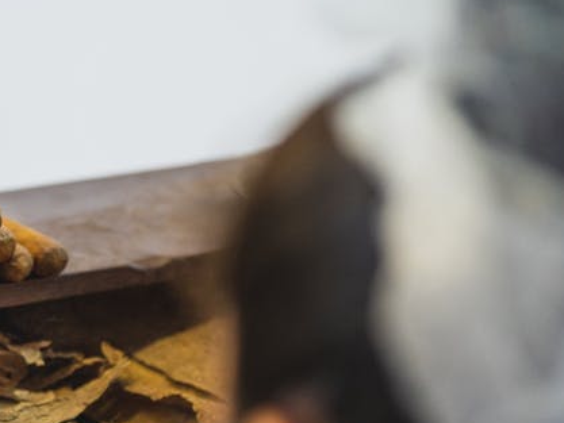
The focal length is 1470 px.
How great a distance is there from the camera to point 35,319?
2.36 meters

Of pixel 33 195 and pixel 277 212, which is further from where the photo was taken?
pixel 33 195

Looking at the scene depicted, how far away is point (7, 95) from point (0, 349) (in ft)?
5.98

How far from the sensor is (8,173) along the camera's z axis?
4.03 m

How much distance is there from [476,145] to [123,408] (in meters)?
1.54

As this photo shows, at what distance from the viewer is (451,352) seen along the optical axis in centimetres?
86

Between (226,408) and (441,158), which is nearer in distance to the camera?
(441,158)

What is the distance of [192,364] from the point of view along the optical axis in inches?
92.4

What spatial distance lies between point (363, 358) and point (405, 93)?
162mm

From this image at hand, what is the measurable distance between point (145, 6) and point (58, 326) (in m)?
1.59

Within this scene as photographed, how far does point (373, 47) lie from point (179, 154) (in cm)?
297

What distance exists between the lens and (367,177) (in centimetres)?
90

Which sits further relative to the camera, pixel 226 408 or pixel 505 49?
pixel 226 408

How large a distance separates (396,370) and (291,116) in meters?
0.22

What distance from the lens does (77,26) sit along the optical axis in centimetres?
384

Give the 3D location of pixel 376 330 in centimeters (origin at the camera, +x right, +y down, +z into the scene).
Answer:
(6, 7, 89)

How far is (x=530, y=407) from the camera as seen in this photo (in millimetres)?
863

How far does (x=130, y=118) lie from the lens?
390 centimetres

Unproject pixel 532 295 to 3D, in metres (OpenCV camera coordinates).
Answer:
(0.14, 0.05, 0.85)

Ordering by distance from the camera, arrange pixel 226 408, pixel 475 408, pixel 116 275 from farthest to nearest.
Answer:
pixel 116 275
pixel 226 408
pixel 475 408

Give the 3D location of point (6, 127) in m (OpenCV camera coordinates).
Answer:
(-0.75, -0.23, 3.98)

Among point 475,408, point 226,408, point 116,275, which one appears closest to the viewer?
point 475,408

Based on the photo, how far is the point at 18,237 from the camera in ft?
7.65
